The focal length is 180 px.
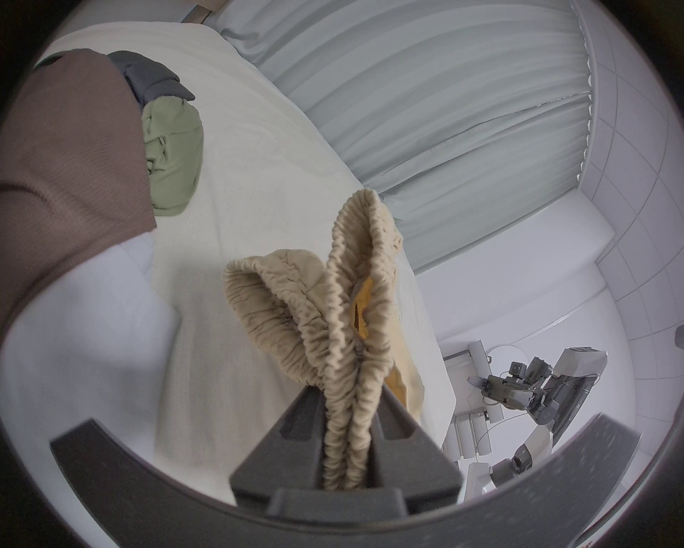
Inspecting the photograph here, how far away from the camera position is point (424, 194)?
51.56 inches

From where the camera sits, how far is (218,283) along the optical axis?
0.147m

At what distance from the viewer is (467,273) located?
191.8 centimetres

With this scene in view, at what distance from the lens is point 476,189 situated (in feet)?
4.164

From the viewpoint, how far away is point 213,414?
9.5cm

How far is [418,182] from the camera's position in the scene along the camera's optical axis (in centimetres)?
123.9

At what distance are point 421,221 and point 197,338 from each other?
69.23 inches

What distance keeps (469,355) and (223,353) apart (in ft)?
8.704

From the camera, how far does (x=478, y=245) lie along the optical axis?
6.102 ft

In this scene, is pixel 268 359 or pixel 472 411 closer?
pixel 268 359

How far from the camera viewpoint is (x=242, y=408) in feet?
0.375

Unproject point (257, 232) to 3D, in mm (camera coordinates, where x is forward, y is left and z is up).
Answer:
(210, 103, 51)

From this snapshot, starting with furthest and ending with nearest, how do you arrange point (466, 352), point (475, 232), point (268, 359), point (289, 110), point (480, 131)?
point (466, 352) → point (475, 232) → point (480, 131) → point (289, 110) → point (268, 359)

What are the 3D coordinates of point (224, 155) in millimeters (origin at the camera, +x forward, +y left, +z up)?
(203, 163, 167)

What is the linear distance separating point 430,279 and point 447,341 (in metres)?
0.871

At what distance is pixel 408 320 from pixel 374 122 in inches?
42.25

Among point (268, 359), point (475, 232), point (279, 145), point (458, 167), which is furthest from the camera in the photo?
point (475, 232)

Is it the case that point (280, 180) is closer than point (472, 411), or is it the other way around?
point (280, 180)

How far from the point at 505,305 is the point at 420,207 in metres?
1.638

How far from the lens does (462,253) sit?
1956mm

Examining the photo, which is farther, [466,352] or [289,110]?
[466,352]

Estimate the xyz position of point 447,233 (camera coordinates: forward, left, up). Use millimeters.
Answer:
(1702, -1080, 418)

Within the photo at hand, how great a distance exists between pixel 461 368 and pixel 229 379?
9.018ft
